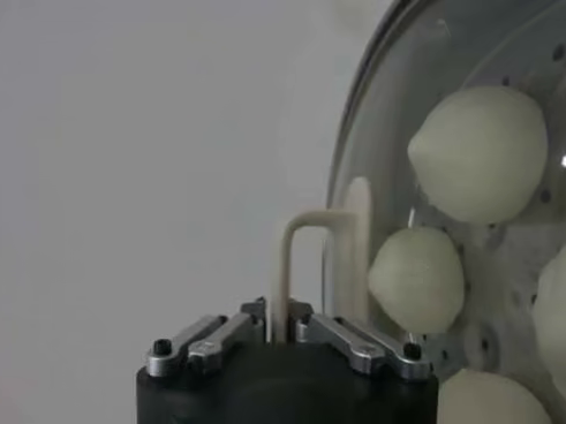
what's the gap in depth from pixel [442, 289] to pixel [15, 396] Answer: 185 millimeters
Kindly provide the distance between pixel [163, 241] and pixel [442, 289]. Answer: 335 millimeters
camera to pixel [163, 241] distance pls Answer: 473 millimeters
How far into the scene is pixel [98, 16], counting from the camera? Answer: 462 millimeters
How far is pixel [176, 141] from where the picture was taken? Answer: 467 millimeters
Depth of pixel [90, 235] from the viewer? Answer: 462 millimeters
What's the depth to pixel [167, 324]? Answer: 469 millimeters
